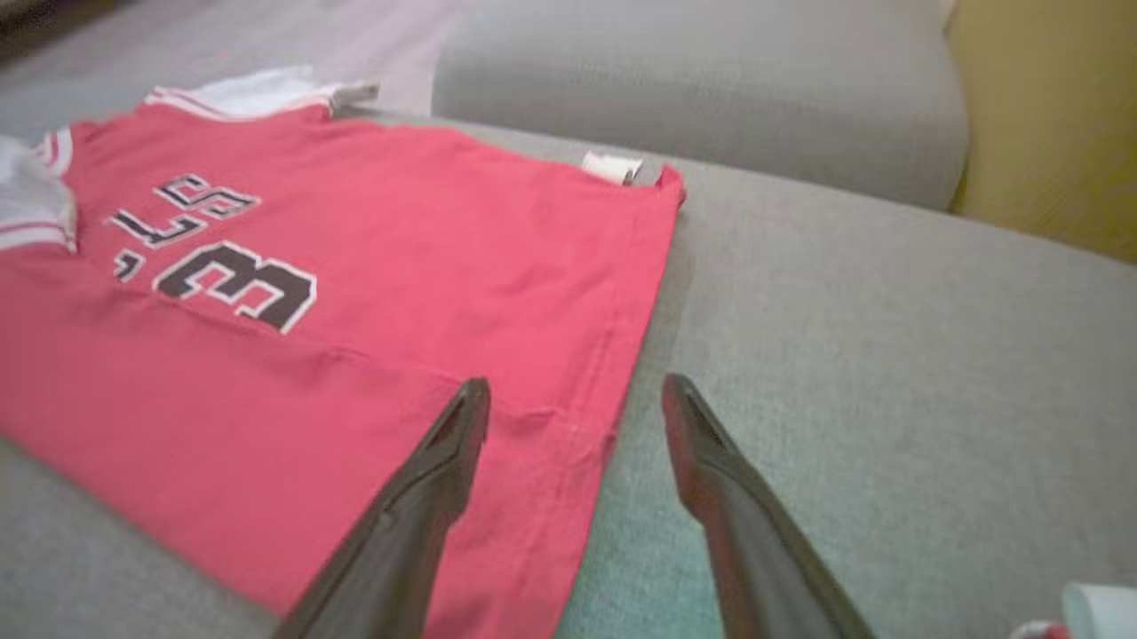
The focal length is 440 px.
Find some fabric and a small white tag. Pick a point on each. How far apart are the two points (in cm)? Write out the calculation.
Fabric: pixel (799, 90), depth ~ 38.2 cm
Small white tag: pixel (614, 167), depth ~ 24.7 cm
Offset across the image ~ 22.2 cm
Depth offset = 38.2 - 24.7 = 13.5 cm
Straight-line distance = sqrt(offset across the image**2 + depth offset**2) = sqrt(22.2**2 + 13.5**2) = 26.0 cm
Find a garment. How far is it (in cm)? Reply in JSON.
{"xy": [412, 260], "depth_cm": 19.6}
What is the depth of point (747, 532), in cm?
6.8
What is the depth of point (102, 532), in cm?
13.8
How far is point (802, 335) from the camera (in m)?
0.183
